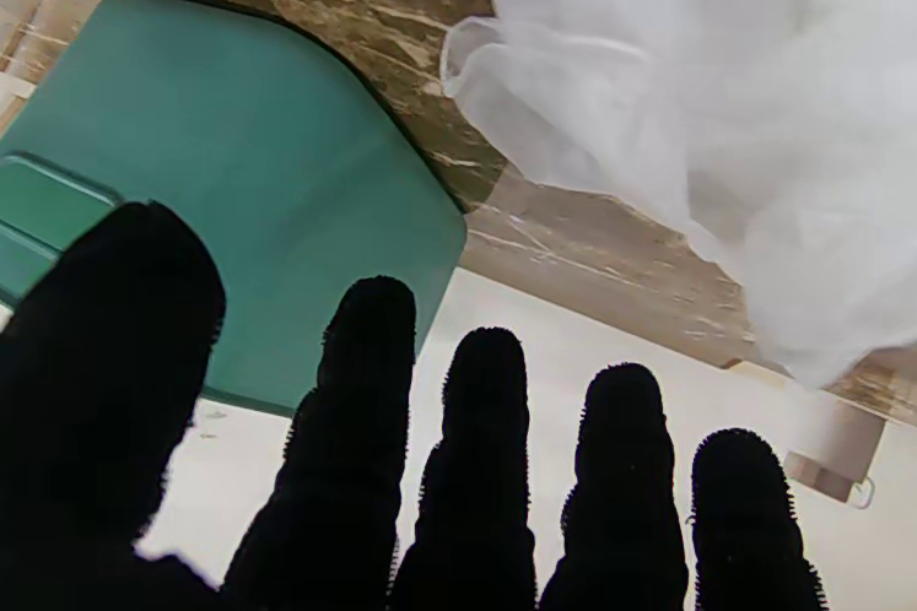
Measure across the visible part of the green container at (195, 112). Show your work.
Actual size ~ 25.0 cm
Opposite edges: (23, 110), (441, 299)
Size in the image = sqrt((441 - 23)**2 + (299 - 110)**2) = 459 px
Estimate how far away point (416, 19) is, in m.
0.23
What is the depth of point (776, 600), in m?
0.10
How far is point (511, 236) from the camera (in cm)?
43.4
